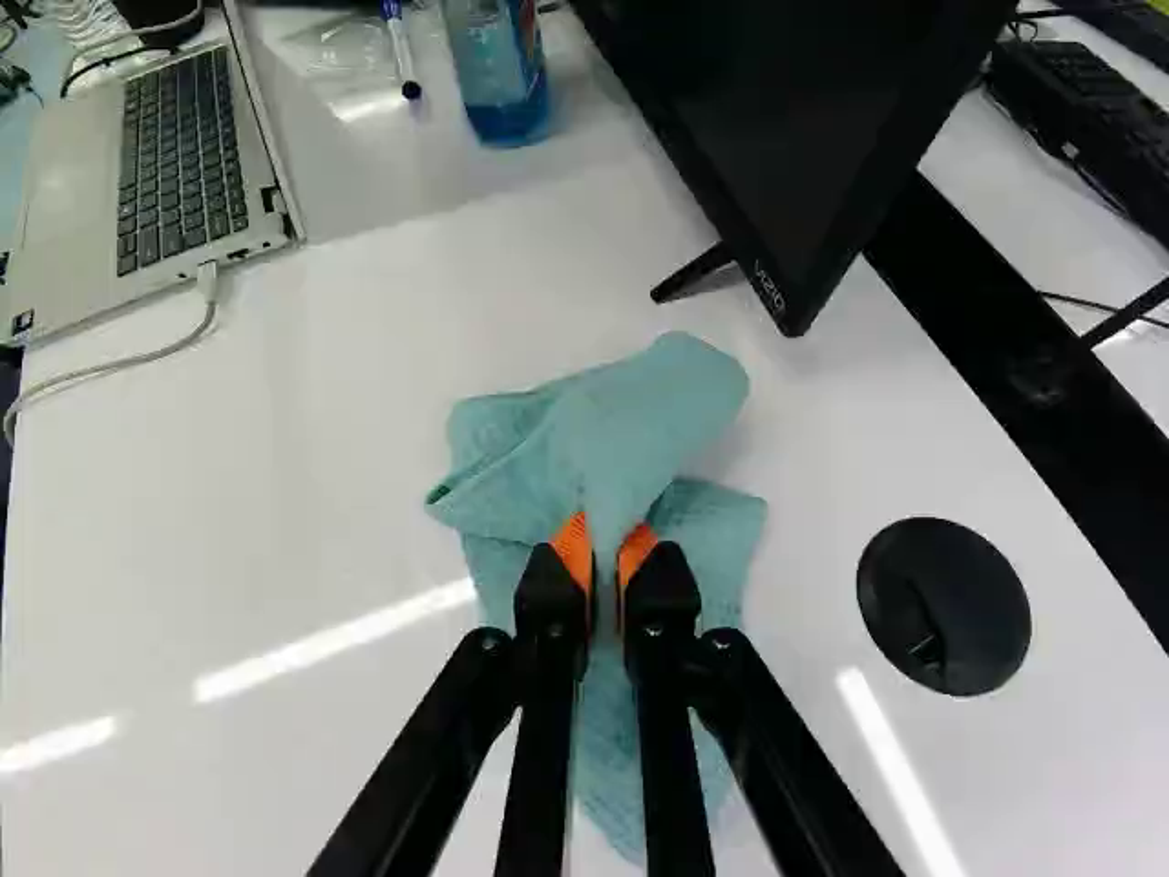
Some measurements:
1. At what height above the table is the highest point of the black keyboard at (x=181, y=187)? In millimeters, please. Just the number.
15
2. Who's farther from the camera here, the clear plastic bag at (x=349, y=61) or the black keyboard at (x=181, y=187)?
clear plastic bag
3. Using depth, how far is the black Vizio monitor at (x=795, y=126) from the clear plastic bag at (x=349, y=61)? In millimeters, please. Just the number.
470
